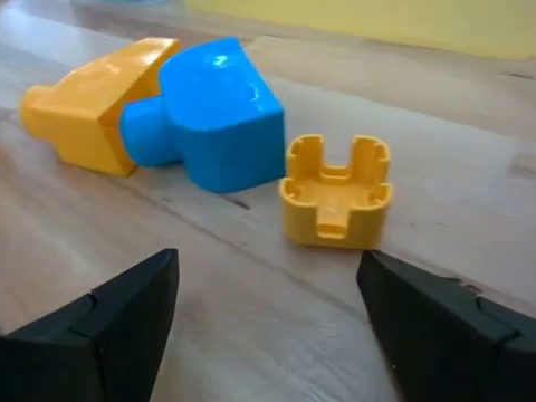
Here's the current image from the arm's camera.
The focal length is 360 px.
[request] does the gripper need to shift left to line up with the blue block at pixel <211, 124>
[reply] yes
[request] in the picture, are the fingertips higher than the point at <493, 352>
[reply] yes
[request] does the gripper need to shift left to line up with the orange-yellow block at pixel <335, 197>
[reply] no
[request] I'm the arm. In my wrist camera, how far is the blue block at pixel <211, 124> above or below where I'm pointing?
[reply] up: 39 millimeters
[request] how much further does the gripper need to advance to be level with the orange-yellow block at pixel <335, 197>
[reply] 11 millimeters
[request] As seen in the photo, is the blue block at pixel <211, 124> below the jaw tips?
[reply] no
